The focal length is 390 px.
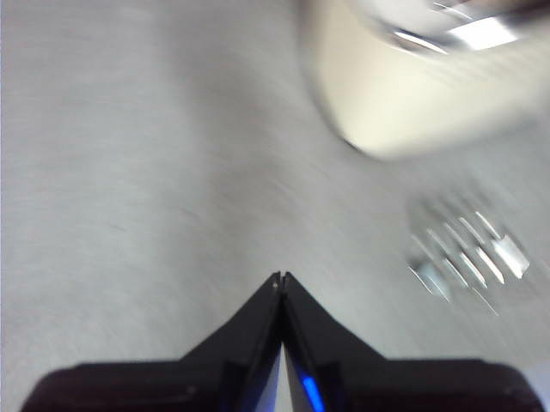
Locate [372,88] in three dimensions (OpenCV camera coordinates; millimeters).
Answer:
(75, -97, 323)

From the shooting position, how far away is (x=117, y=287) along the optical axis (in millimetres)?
384

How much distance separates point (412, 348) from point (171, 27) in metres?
0.46

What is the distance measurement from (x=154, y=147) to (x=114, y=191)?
64mm

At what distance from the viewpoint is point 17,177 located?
0.42 meters

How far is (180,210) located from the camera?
0.41 metres

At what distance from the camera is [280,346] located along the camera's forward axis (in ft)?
0.39

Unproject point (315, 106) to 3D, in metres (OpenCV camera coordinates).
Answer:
(0.040, -0.118, 0.457)

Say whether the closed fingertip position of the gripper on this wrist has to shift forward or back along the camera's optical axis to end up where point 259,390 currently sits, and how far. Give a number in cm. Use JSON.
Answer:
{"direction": "back", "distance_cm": 3.8}

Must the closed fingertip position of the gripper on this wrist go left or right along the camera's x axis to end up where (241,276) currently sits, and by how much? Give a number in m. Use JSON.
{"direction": "left", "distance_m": 0.041}

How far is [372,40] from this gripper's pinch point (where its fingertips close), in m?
0.23

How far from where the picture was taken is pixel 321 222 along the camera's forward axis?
410 millimetres

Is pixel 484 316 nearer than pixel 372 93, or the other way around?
pixel 372 93

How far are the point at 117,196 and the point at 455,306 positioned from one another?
0.36 metres

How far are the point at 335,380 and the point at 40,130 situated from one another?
0.48m

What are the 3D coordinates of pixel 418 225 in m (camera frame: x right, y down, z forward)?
(0.145, 0.020, 0.412)

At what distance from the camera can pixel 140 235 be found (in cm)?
40.1

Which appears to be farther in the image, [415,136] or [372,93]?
[415,136]

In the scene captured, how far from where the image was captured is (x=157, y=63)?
1.544 feet

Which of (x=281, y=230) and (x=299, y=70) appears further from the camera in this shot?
(x=299, y=70)

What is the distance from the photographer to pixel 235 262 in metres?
0.40

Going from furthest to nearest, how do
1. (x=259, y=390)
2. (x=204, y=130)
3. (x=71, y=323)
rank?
(x=204, y=130)
(x=71, y=323)
(x=259, y=390)

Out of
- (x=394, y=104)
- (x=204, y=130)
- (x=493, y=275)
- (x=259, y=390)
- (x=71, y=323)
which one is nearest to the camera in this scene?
(x=259, y=390)

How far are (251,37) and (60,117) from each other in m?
0.24

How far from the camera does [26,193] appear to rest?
1.354 feet

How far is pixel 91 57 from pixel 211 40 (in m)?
0.14

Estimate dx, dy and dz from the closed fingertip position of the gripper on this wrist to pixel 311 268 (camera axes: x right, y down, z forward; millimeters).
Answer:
(29, 33, 272)
